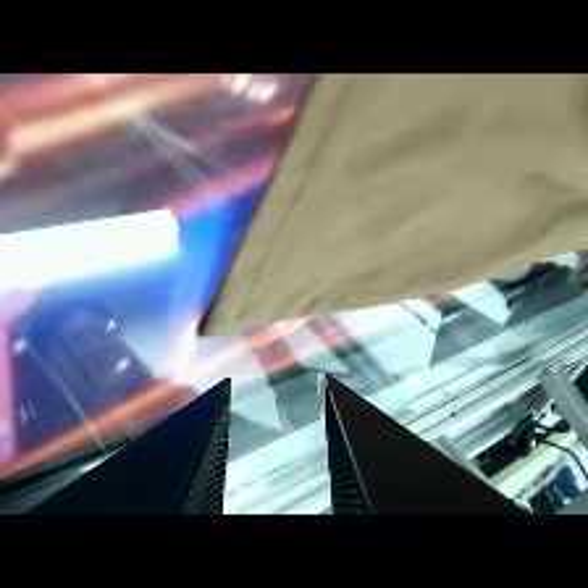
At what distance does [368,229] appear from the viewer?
0.870 ft

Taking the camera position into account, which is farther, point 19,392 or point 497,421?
point 497,421

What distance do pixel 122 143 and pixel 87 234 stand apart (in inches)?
1.20

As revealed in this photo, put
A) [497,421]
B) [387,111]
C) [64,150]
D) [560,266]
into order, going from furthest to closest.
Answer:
[497,421] → [560,266] → [387,111] → [64,150]

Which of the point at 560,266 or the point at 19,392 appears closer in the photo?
the point at 19,392

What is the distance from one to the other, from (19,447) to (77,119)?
5.35 inches

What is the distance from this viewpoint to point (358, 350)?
349 millimetres

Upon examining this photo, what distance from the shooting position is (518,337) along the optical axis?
0.516 metres

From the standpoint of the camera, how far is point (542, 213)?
36.0cm

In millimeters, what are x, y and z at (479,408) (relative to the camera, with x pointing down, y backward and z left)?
(93, -565, -184)

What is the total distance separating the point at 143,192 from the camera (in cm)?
18.2

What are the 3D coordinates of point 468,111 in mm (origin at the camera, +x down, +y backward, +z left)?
(-75, -245, -75)

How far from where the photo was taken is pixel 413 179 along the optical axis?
0.257 m

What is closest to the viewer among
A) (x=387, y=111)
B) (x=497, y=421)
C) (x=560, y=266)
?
(x=387, y=111)

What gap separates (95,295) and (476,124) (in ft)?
0.537

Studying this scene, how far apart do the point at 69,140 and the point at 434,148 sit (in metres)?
0.148

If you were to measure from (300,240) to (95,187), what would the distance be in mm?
92

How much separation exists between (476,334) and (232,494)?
8.03 inches

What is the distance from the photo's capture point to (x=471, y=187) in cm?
29.0

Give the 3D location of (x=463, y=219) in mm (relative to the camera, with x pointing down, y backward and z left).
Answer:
(-42, -308, -92)

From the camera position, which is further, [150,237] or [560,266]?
[560,266]

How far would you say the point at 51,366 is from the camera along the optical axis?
0.213 metres

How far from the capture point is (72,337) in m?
0.209
